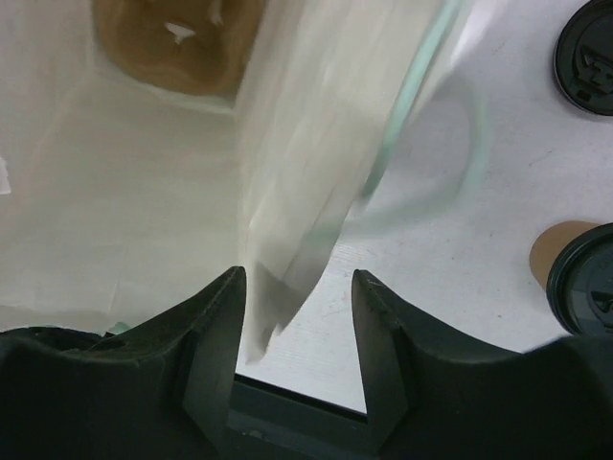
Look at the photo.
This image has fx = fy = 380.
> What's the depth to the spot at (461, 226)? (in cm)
34.8 centimeters
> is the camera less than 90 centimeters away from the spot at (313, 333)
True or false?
True
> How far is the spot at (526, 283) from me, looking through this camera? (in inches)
13.6 inches
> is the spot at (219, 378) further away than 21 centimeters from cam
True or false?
False
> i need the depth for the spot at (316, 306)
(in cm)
39.4 centimeters
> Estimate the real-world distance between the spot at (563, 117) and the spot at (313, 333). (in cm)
30.5 centimeters
